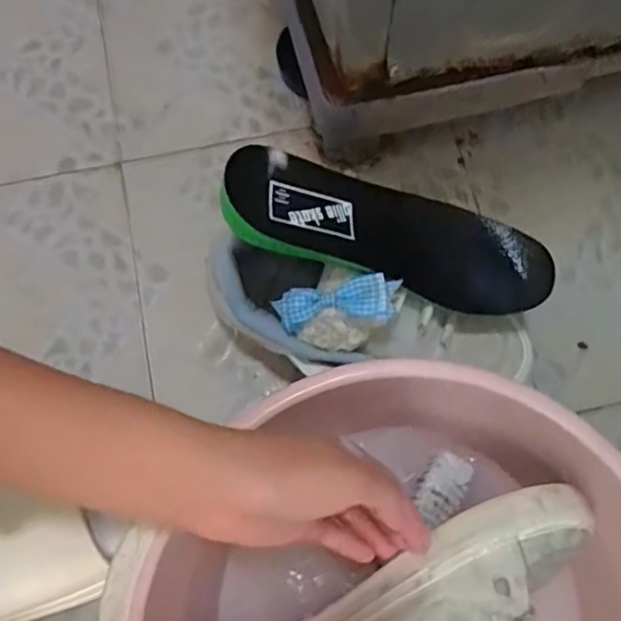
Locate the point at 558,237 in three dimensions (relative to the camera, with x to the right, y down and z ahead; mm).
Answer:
(215, -63, 518)

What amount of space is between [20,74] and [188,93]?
6.12 inches

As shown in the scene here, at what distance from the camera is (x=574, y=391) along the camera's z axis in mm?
477

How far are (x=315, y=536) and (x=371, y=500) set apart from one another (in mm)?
66

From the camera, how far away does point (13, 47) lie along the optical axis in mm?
590

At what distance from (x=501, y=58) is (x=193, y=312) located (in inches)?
12.22

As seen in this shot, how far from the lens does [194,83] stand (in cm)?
57.5

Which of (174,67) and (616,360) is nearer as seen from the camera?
(616,360)

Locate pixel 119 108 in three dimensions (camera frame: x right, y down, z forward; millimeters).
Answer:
(-174, -185, 570)

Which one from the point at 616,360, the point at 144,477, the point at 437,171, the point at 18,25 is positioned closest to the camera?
the point at 144,477

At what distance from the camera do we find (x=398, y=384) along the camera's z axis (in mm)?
363

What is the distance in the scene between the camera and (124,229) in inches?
21.00

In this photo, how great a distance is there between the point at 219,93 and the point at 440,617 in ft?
1.514

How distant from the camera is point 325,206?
0.388 m

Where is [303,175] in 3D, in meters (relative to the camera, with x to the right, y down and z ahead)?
(-0.004, -0.086, 0.392)

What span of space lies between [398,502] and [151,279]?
0.301 metres

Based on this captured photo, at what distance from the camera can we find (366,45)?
0.446 m

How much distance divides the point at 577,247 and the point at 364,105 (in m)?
0.218

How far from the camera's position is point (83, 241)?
1.740 feet

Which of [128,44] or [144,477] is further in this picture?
[128,44]

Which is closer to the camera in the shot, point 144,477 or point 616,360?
point 144,477

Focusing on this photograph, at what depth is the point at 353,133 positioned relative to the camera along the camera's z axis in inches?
20.34

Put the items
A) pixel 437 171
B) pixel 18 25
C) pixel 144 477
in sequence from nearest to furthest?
pixel 144 477 → pixel 437 171 → pixel 18 25
